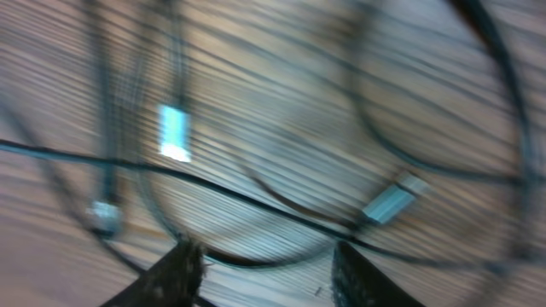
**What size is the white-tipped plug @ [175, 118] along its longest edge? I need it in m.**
0.028 meters

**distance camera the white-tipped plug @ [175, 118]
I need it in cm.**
14.0 centimeters

